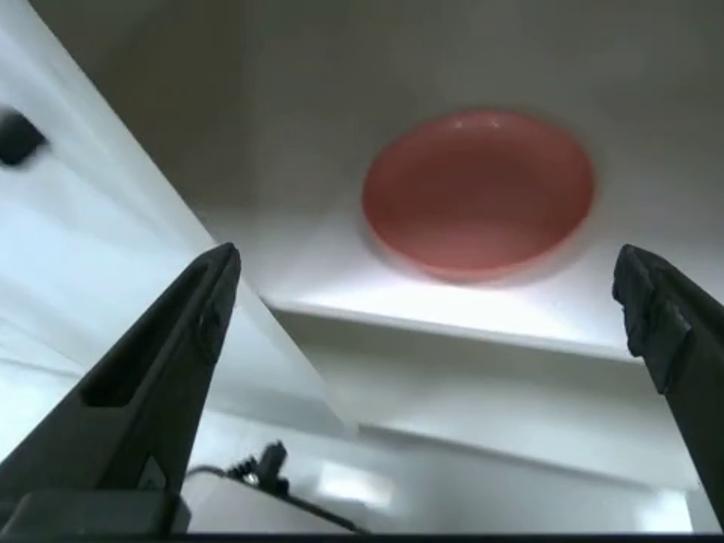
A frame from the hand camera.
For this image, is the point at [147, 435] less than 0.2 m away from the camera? Yep
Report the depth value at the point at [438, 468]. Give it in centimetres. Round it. 65 cm
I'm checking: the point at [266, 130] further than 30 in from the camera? Nope
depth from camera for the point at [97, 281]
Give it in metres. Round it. 0.36 m
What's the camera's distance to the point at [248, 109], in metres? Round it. 0.48 m
